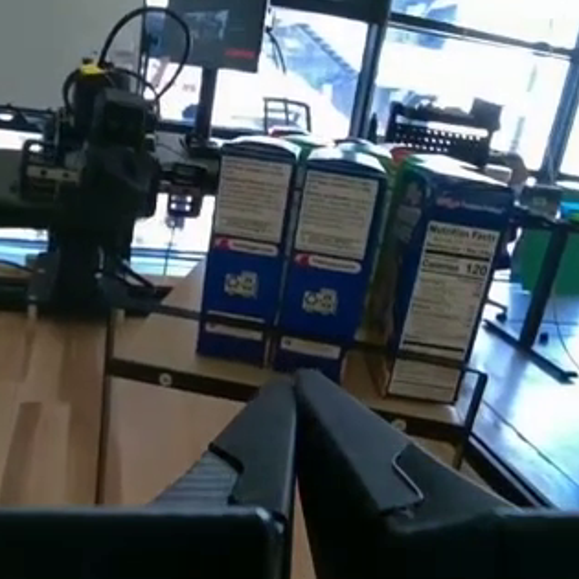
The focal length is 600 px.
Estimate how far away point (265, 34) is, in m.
1.13
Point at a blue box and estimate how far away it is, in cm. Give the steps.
Location: (260, 158)
Endpoints: (232, 357), (263, 137)
Size in pixels = √((263 - 232)² + (357 - 137)²) = 222 px
Real size ≈ 12.4 cm
Depth = focal length · real size / size in pixels = 600 · 12.4 / 222 = 33.5 cm
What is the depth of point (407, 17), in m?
3.71
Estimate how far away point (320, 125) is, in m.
3.83
